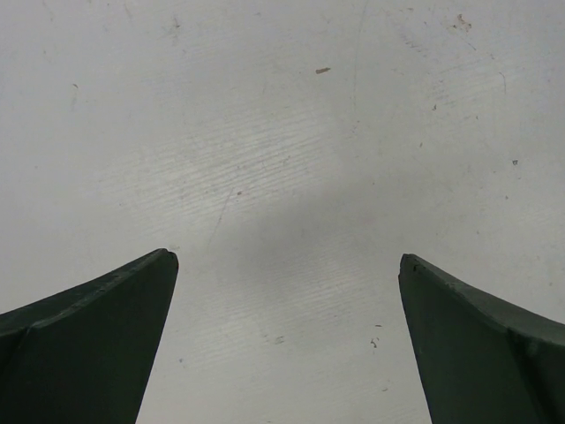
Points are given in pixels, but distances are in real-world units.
dist the point at (287, 249) to the point at (129, 147): 15.7 cm.
lens-to-point at (414, 325) distance: 12.7 cm.
depth at the point at (299, 167): 32.4 cm.
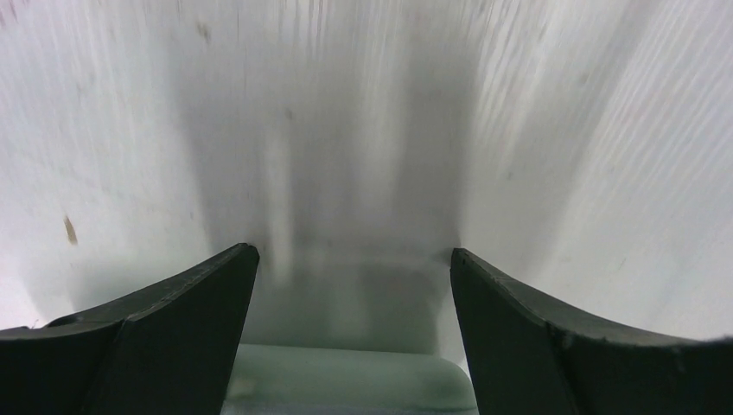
dist the point at (236, 18) to the point at (381, 73): 4.5 cm.
lens-to-point at (236, 18) distance: 10.6 cm.
depth at the point at (207, 195): 13.8 cm.
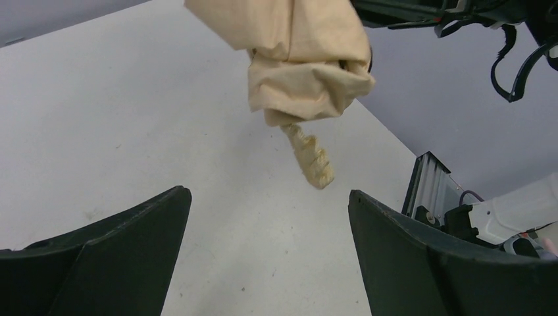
dist the point at (63, 152) to the point at (428, 125): 80.9 cm.
lens-to-point at (428, 125) distance: 77.3 cm.
depth at the point at (266, 189): 50.2 cm.
